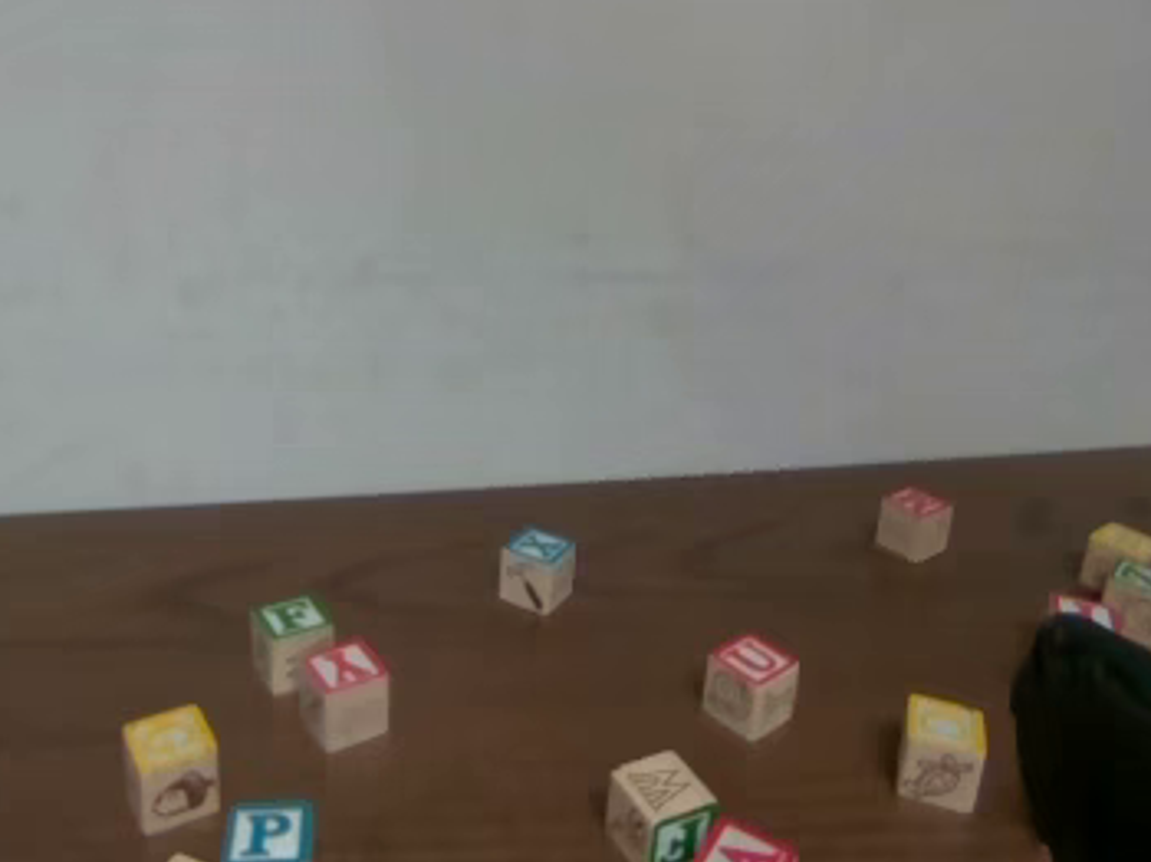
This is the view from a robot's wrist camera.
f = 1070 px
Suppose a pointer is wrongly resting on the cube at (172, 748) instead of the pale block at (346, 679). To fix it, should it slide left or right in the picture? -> Right
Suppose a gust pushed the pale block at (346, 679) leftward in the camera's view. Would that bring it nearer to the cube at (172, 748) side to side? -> Yes
